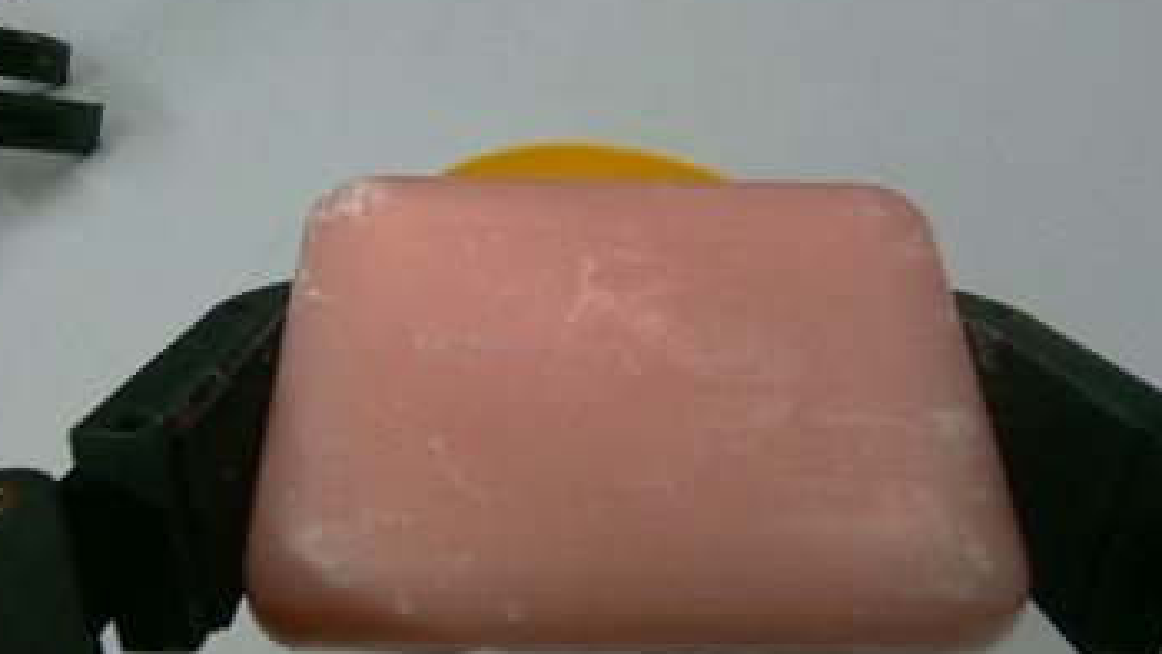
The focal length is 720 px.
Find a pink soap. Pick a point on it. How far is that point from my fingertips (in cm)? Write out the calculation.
Where the fingertips would meet: at (603, 337), depth ≈ 11.2 cm
Pink soap: at (629, 443), depth ≈ 6.9 cm
Ahead = object depth - fingertip depth = 6.9 - 11.2 = -4.3 cm
Right of the fingertips ≈ -0.1 cm
Down from the fingertips ≈ 0.8 cm
Distance = √(ahead² + right² + down²) = √((-4.3)² + (-0.1)² + 0.8²) = 4.4 cm
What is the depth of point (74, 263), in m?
0.291
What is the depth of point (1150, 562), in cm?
6.4
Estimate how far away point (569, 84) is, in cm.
31.1
